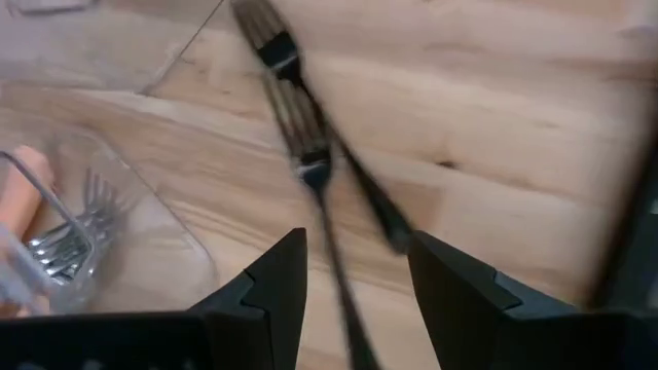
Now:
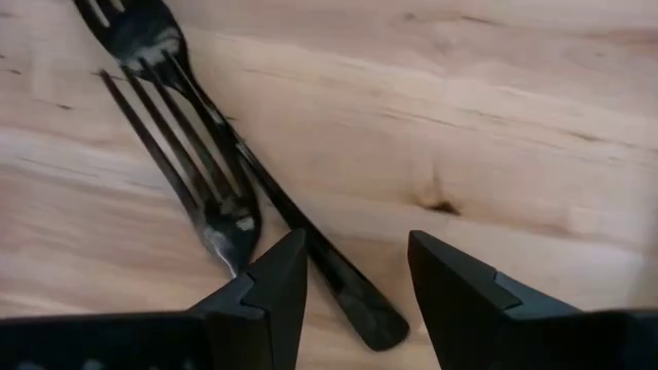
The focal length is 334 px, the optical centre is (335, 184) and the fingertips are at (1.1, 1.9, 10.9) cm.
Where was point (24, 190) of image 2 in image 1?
[196, 140]
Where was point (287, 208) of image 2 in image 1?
[352, 159]
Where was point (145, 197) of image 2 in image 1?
[264, 147]
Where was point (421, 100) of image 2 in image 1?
[437, 96]
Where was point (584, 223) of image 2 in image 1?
[539, 180]
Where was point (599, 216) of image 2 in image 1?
[551, 176]
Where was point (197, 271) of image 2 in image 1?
[290, 195]
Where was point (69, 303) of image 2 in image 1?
[215, 211]
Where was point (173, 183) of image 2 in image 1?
[282, 140]
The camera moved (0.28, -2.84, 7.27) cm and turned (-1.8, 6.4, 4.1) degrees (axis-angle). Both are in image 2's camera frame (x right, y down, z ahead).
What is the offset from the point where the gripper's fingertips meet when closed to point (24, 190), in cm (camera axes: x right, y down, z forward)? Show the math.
In image 1: (196, 140)
Lens distortion: small
Corrected for the turn = (196, 140) rotated by (1.8, -6.4, -4.1) degrees = (146, 139)
Disparity in x = 146 − 24 = 122 px
Pixels from centre = 146 − 335 = -189 px
Depth = (focal length × move right − pixels from centre × move ahead) / disparity = (334 × 0.28 − (-189) × 7.27) / 122 = (93.52 − (-1374.03)) / 122 = 1467.55 / 122 = 12.0 cm
Right of the camera = (x − centre x) × depth / focal length = (24 − 335) × 12.0 / 334 = -11.2 cm
Down from the camera = (y − centre y) × depth / focal length = (190 − 184) × 12.0 / 334 = 0.2 cm
Offset = (right, down, depth) − fingertips = (-11.2, 0.2, 12.0) − (1.1, 1.9, 10.9) = (-12.3, -1.7, 1.1) cm
Is that point where the fingertips would close? no
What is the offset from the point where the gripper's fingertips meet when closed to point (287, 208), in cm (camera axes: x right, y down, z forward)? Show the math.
In image 1: (352, 159)
Lens distortion: small
Corrected for the turn = (352, 159) rotated by (1.8, -6.4, -4.1) degrees = (312, 149)
Disparity in y = 149 − 208 = -59 px
Pixels from centre = 149 − 184 = -35 px
Depth = (focal length × move down − pixels from centre × move ahead) / disparity = (334 × (-2.84) − (-35) × 7.27) / (-59) = (-948.56 − (-254.45)) / (-59) = -694.11 / (-59) = 11.8 cm
Right of the camera = (x − centre x) × depth / focal length = (287 − 335) × 11.8 / 334 = -1.7 cm
Down from the camera = (y − centre y) × depth / focal length = (208 − 184) × 11.8 / 334 = 0.8 cm
Offset = (right, down, depth) − fingertips = (-1.7, 0.8, 11.8) − (1.1, 1.9, 10.9) = (-2.8, -1.1, 0.9) cm
Is that point where the fingertips would close? maybe
